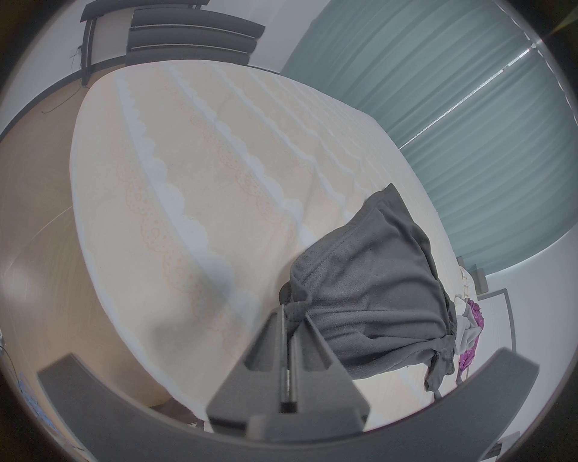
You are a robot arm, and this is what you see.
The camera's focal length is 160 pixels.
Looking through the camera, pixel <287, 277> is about 4 inches away.
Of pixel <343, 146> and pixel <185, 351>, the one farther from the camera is pixel <343, 146>.
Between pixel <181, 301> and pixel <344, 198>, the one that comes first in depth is pixel <181, 301>.
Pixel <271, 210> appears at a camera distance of 5 inches.
